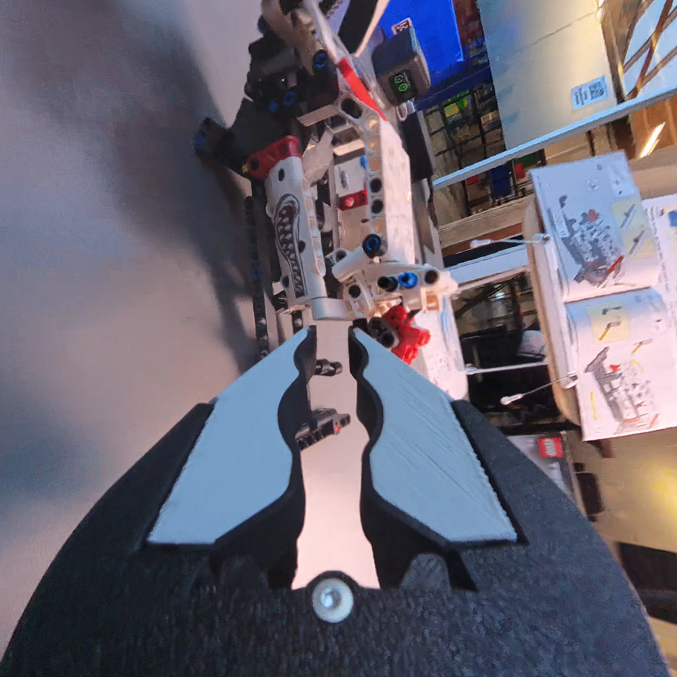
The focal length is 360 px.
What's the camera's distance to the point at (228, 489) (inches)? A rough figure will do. Maybe 3 inches.
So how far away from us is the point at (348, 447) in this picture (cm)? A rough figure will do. Close to 25 centimetres.
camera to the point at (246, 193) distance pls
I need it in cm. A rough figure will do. Looks like 21 centimetres.
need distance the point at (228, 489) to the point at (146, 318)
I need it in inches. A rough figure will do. Best guess: 4 inches.
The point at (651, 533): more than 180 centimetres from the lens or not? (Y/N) Y
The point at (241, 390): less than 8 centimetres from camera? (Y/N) N
